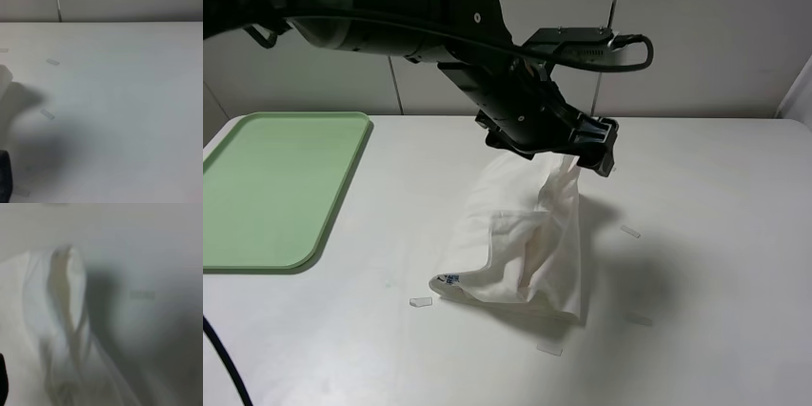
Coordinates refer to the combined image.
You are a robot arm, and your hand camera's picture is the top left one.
Of the spot at pixel (201, 82) and the spot at pixel (118, 45), the one sitting further away is the spot at pixel (118, 45).
The z-distance from the camera to the spot at pixel (23, 165) is 40.9 centimeters.
The distance from the camera to the spot at pixel (1, 157) is 11.2 centimeters.
The camera sees the spot at pixel (73, 21) at a depth of 71.3 centimeters.
Taking depth into account, the spot at pixel (9, 192) and the spot at pixel (73, 21) are 64.9 centimeters apart.
Comparing the spot at pixel (9, 192) and the spot at pixel (118, 157), the more distant object is the spot at pixel (118, 157).
The spot at pixel (23, 165) and the spot at pixel (201, 82) sit about 37.6 centimeters from each other.
